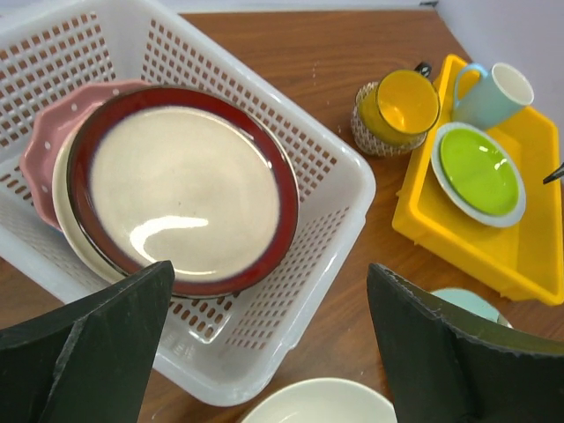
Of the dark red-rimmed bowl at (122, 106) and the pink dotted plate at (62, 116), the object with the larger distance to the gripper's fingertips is the pink dotted plate.
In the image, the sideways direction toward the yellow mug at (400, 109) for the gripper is right.
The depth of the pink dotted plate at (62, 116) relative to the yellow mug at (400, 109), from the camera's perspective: closer.
